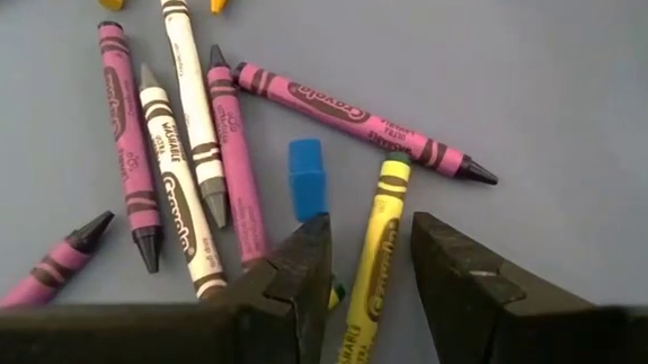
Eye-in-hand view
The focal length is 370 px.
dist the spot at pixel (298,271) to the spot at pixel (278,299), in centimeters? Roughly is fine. About 1 cm.
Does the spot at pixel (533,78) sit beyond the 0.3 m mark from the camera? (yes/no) No.
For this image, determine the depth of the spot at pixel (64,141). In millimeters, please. About 126 mm.
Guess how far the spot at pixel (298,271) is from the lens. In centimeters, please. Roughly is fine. About 7 cm.
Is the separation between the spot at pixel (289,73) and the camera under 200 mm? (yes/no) Yes.
